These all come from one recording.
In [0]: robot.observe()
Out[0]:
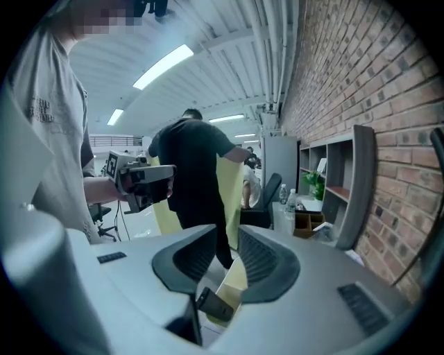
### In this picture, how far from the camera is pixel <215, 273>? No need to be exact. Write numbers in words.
three feet

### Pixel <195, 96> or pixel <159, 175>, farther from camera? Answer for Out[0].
pixel <195, 96>

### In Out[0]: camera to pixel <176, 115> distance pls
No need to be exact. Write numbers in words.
eleven feet

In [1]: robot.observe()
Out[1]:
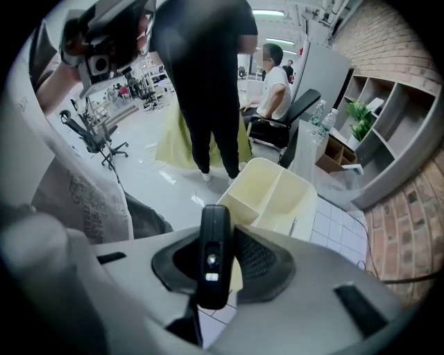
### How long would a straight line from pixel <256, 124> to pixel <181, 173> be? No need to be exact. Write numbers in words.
three feet

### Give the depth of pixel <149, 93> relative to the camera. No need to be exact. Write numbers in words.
seven feet

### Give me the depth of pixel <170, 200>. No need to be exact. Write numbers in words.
three feet

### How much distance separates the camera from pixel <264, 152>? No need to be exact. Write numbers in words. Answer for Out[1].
five feet

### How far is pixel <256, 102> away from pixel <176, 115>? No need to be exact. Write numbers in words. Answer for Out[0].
nine feet

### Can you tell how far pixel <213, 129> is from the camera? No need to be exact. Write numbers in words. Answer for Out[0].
two feet

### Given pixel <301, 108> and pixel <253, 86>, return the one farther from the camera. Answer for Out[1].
pixel <253, 86>

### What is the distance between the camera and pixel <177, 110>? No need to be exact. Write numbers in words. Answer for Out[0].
ten feet

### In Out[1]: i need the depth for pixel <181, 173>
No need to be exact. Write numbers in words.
four feet

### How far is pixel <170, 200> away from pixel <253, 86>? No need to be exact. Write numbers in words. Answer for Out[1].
five feet

